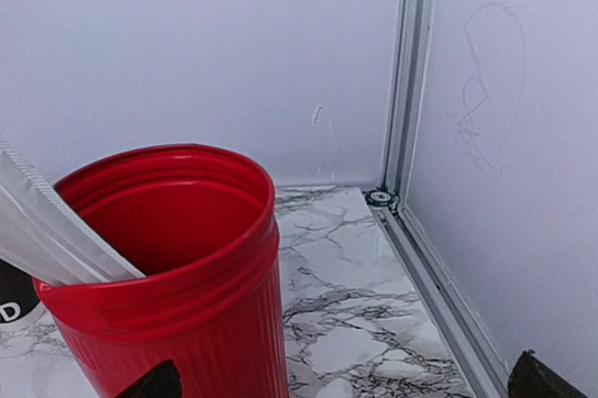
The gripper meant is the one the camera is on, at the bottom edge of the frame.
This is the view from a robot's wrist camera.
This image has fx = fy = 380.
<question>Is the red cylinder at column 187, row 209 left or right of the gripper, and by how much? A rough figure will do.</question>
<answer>left: 8 centimeters</answer>
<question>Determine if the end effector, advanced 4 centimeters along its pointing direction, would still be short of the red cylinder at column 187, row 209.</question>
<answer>yes</answer>
